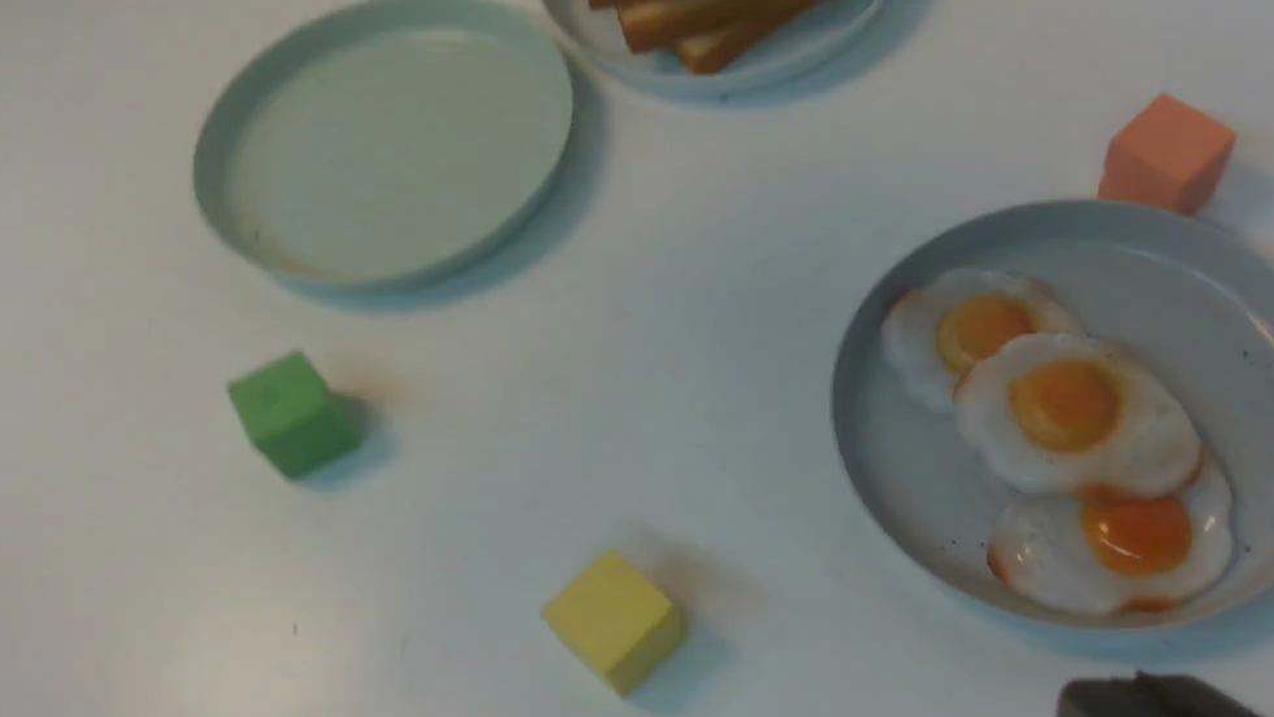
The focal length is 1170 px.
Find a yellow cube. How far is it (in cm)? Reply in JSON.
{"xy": [611, 621], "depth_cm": 41.0}
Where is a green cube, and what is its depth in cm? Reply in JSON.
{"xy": [291, 414], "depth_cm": 47.5}
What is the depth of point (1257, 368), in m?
0.45
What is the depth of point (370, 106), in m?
0.60
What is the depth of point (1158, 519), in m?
0.42
